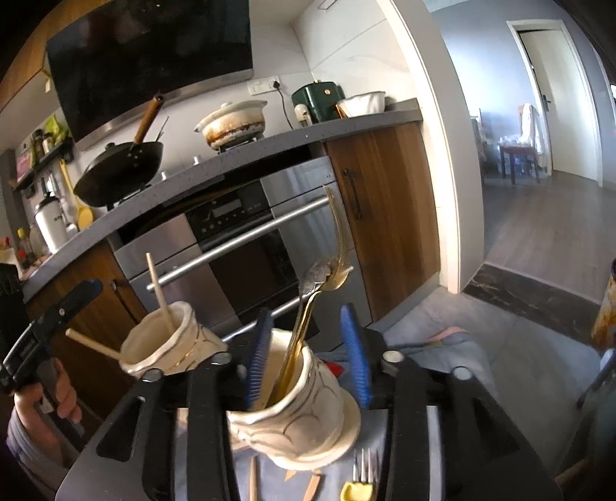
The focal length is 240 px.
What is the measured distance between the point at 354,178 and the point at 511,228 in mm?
1332

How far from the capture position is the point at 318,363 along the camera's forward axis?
0.515 feet

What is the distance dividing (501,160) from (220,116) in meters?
2.97

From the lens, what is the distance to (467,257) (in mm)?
891

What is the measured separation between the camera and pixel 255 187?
0.53m

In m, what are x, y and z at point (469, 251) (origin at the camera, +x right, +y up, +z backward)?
(0.727, 0.015, -0.892)

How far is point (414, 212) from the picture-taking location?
2.629 feet

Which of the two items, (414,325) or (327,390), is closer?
(327,390)

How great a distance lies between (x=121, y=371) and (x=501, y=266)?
5.287ft

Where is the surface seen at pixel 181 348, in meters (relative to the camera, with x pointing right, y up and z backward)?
(-0.089, -0.065, -0.139)

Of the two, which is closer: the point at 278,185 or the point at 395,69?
the point at 278,185

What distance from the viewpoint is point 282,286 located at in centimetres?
62.5

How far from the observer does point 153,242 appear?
0.45 metres

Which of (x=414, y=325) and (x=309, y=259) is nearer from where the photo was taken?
(x=309, y=259)

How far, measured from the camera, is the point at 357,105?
711mm

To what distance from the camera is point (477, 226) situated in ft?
2.91

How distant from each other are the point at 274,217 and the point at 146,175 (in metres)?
0.46

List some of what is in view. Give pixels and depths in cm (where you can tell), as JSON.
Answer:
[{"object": "silver spoon", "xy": [314, 276]}, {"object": "gold fork", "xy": [341, 248]}, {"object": "small fork", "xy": [366, 468]}, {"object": "blue cloth", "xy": [454, 347], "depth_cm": 21.3}]
